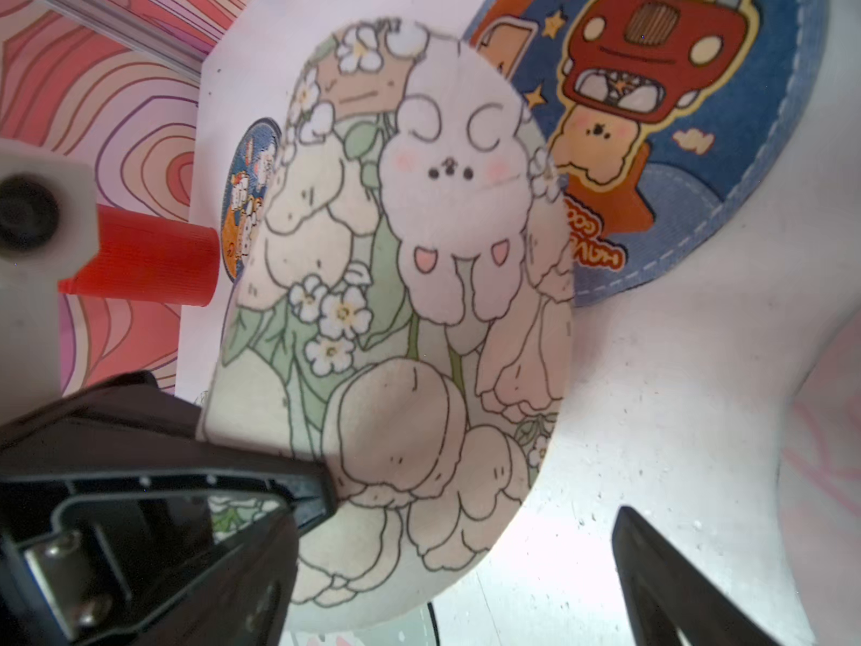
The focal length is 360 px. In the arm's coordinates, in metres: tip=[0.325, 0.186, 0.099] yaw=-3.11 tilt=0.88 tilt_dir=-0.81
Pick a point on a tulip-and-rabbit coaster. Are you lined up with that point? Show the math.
Tulip-and-rabbit coaster: pixel (397, 342)
Where the gripper would land, going straight down: (583, 468)
Gap right in the picture ≈ -0.024 m
Gap up in the picture ≈ 0.048 m
Picture right, in the arm's axes = (cos(yaw), sin(yaw)) = (cos(-3.11), sin(-3.11)) = (-1.000, -0.032)
Picture up, in the arm's axes = (-sin(yaw), cos(yaw)) = (0.032, -1.000)
Move = gap right × picture right + gap up × picture up = -0.024 × (-1.000, -0.032) + 0.048 × (0.032, -1.000) = (0.026, -0.047) m
Target = tip + move = (0.325, 0.186) + (0.026, -0.047) = (0.351, 0.139) m
Length of the move = √(0.026² + (-0.047)²) = 0.054 m
Lined up (within 0.02 m)? 0.054 ≥ 0.02, so no
